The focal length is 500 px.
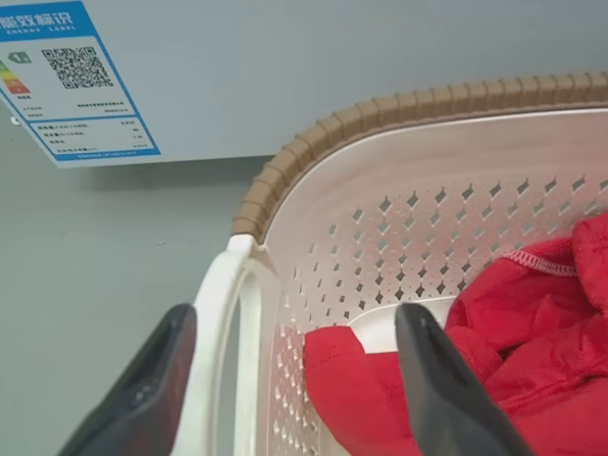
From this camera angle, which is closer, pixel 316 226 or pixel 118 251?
pixel 316 226

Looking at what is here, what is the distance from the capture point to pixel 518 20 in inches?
9.24

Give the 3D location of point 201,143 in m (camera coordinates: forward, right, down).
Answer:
(0.313, -0.062, -0.050)

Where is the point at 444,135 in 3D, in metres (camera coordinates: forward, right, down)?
(0.192, 0.052, -0.034)

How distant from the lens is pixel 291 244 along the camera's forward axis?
19.2 cm

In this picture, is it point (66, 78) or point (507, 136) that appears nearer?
point (507, 136)

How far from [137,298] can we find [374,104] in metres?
0.210

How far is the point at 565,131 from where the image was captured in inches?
7.52

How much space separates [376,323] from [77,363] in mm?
185

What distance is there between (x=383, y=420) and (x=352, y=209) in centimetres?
8.8

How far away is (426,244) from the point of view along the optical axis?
0.240 meters

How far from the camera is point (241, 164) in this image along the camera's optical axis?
370 millimetres

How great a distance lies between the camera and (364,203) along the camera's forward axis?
21.0cm

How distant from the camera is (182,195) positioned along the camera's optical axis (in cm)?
35.7

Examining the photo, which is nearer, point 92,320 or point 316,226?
point 316,226

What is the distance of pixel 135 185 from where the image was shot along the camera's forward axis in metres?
0.363

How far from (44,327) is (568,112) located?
0.306 m

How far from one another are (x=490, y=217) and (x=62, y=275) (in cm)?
26.6

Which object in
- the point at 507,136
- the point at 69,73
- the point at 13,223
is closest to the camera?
the point at 507,136

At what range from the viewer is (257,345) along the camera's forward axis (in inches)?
6.27

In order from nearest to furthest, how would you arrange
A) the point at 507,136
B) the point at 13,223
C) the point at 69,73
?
the point at 507,136 → the point at 69,73 → the point at 13,223

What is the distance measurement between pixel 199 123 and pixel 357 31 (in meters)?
0.105

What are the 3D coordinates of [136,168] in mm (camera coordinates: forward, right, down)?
(369, -121, -42)
